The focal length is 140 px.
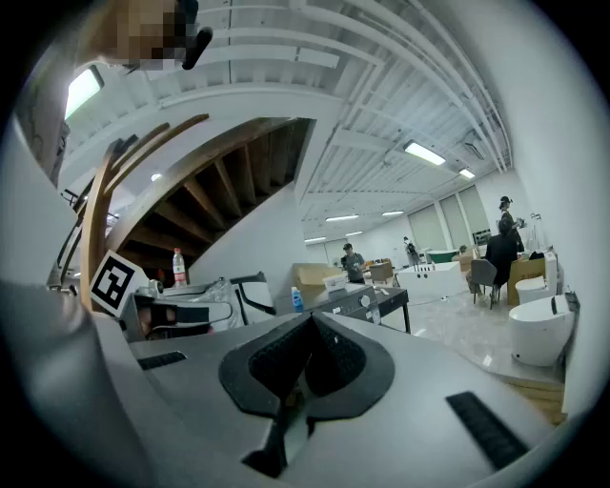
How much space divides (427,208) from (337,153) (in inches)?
174.09

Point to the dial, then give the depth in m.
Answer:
[363, 300], 0.775 m

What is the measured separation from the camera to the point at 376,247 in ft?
18.16

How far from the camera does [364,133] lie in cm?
166.4

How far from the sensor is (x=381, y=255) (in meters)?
5.48

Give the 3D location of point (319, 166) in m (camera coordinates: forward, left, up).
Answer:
(1.886, -0.129, 1.075)

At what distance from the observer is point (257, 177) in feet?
5.43

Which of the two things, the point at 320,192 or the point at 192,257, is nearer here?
the point at 192,257

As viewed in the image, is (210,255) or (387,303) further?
(210,255)

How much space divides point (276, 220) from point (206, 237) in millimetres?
1050

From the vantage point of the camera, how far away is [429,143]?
1.75 metres

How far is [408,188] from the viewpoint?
11.857 feet

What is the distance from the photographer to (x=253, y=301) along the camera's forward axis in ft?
4.57

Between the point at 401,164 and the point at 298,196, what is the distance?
7.365 feet

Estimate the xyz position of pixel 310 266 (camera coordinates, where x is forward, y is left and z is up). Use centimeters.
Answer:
(211.1, 0.5, -35.6)

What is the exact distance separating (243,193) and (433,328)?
3279 millimetres

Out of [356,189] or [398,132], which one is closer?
[398,132]

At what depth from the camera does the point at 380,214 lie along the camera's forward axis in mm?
4947
